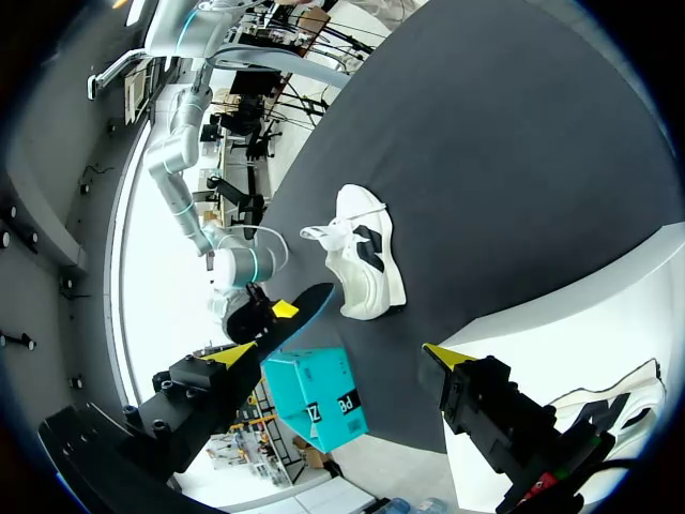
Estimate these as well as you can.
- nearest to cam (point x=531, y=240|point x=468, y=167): point x=531, y=240
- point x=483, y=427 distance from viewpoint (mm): 40
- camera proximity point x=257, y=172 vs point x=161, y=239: point x=161, y=239
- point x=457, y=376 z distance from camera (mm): 62
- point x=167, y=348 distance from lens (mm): 2309
